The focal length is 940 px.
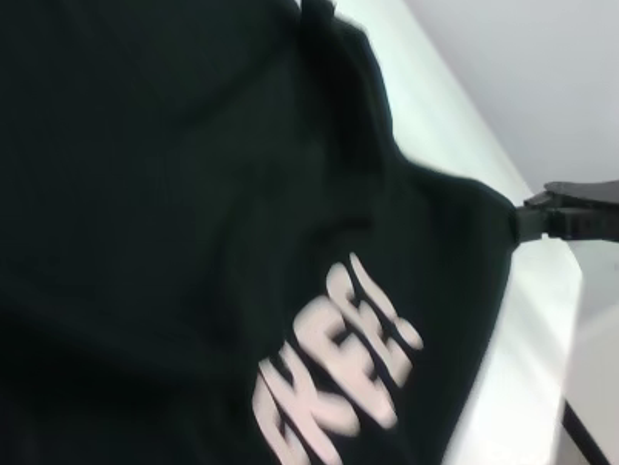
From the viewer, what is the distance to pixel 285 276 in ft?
1.310

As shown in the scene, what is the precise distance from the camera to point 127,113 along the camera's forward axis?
0.369 meters

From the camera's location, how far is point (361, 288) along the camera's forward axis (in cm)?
44.9

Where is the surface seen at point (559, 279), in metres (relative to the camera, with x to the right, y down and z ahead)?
(0.202, 0.038, 0.768)

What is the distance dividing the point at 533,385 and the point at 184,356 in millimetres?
321

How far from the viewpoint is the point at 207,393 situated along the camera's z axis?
31.5cm

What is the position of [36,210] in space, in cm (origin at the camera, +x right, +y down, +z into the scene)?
(-8.7, -0.7, 29.6)

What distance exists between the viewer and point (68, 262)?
0.295 meters

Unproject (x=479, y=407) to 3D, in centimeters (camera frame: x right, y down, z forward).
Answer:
(8.8, 9.0, 49.4)

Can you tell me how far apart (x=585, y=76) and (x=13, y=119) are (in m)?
0.654

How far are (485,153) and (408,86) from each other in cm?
11.9

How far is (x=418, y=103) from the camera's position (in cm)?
71.8

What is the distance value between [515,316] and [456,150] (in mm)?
164

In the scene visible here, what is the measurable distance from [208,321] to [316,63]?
0.248 metres

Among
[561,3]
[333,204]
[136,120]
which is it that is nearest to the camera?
[136,120]

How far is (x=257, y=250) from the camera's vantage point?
391 millimetres

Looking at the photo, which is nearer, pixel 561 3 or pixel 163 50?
pixel 163 50

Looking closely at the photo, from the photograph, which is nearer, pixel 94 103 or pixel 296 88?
pixel 94 103

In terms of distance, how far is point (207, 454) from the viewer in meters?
0.301

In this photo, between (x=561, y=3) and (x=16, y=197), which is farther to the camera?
(x=561, y=3)

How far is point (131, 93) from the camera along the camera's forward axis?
0.381 meters

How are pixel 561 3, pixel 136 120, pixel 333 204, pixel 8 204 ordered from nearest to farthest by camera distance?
pixel 8 204
pixel 136 120
pixel 333 204
pixel 561 3

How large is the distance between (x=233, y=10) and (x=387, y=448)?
0.823 ft
